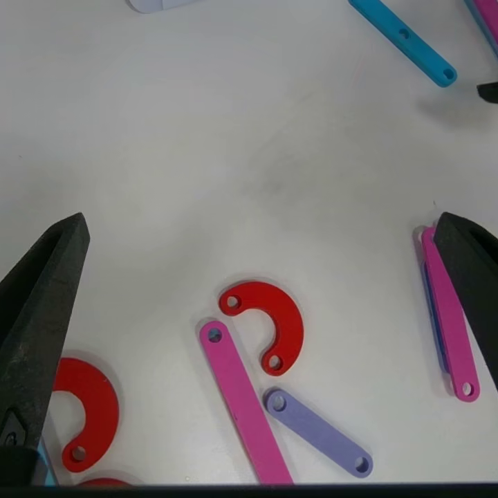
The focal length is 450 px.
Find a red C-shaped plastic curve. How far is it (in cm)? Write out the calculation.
Location: (81, 379)
Endpoints: (80, 360), (94, 463)
Span in the image = sqrt((94 - 80)**2 + (463 - 360)**2) = 104 px
True span ~ 6.3 cm
Distance from the camera = focal length * true span / span in the image = 450 * 6.3 / 104 = 27.3 cm
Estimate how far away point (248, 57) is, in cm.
35.7
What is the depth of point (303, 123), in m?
0.35
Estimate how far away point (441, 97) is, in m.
0.38
